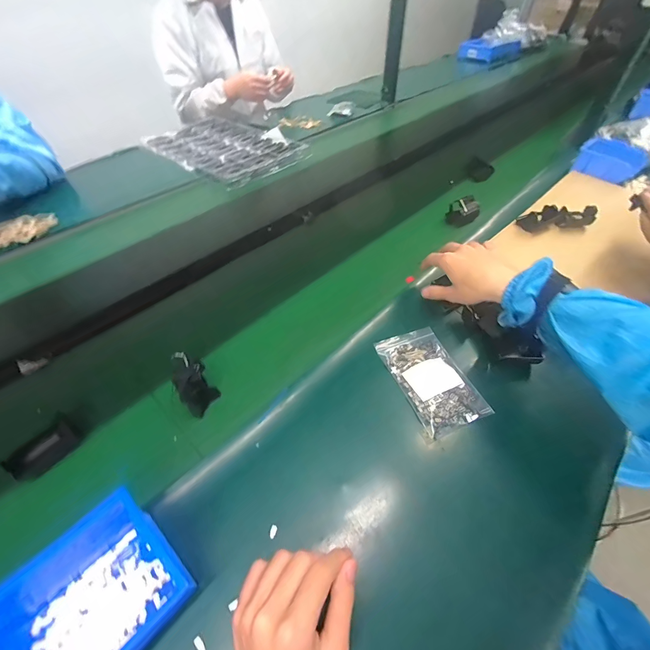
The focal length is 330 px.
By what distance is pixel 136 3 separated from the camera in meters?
0.997

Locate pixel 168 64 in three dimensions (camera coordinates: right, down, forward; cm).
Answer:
(-53.8, -89.4, 111.7)

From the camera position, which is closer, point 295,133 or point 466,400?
point 466,400

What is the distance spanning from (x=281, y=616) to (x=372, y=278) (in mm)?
654

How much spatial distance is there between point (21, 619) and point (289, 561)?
0.236 m

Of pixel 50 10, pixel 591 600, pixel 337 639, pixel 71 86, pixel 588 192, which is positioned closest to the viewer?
pixel 337 639

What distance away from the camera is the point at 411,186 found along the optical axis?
70.7cm

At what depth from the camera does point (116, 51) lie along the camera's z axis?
1036mm

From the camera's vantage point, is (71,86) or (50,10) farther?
(71,86)

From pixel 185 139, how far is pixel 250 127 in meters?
0.217

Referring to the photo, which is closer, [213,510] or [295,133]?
[213,510]

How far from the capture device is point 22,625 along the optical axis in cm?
27.6

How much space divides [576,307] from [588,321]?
1.9 centimetres

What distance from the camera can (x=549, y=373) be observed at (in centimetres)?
46.0

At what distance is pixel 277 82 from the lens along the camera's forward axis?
1.183m

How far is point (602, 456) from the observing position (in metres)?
0.385

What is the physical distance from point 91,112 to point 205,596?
1.395 metres

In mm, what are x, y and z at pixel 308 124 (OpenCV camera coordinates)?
(-57, -679, 1101)

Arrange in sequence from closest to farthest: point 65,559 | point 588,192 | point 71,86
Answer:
point 65,559
point 588,192
point 71,86

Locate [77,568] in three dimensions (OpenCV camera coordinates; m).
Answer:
(-0.232, 0.228, 0.305)

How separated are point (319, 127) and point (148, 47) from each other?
0.610 m

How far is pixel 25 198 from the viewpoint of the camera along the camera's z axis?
0.804 meters

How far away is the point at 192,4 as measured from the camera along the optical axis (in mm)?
1072
